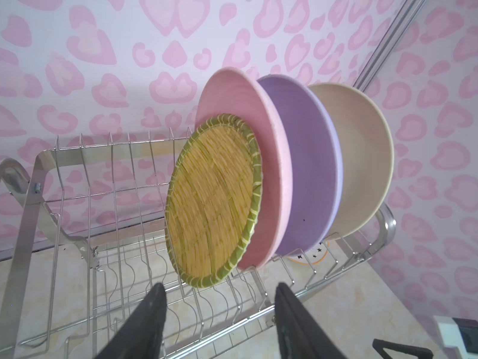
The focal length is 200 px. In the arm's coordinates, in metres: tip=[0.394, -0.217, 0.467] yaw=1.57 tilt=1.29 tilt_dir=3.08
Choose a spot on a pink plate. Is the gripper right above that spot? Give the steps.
Pink plate: pixel (233, 94)
Where the gripper would land: (194, 338)
Offset right in the image ≈ 0.009 m
Offset up in the image ≈ 0.167 m
Image right, in the arm's axes = (cos(yaw), sin(yaw)) = (cos(1.57), sin(1.57)) = (0.001, 1.000)
Image up, in the arm's axes = (-sin(yaw), cos(yaw)) = (-1.000, 0.001)
Move = offset right · image right + offset up · image up = 0.009 · (0.001, 1.000) + 0.167 · (-1.000, 0.001) = (-0.167, 0.009) m
Target = tip + move = (0.394, -0.217) + (-0.167, 0.009) = (0.227, -0.208) m
Distance to move = √((-0.167)² + 0.009²) = 0.167 m
Lined up (within 0.02 m)? 0.167 ≥ 0.02, so no
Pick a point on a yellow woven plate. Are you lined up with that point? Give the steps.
Yellow woven plate: pixel (215, 186)
Where the gripper would land: (194, 338)
Offset right in the image ≈ 0.007 m
Offset up in the image ≈ 0.123 m
Image right, in the arm's axes = (cos(yaw), sin(yaw)) = (cos(1.57), sin(1.57)) = (0.001, 1.000)
Image up, in the arm's axes = (-sin(yaw), cos(yaw)) = (-1.000, 0.001)
Move = offset right · image right + offset up · image up = 0.007 · (0.001, 1.000) + 0.123 · (-1.000, 0.001) = (-0.123, 0.007) m
Target = tip + move = (0.394, -0.217) + (-0.123, 0.007) = (0.271, -0.210) m
Distance to move = √((-0.123)² + 0.007²) = 0.123 m
Lined up (within 0.02 m)? 0.123 ≥ 0.02, so no
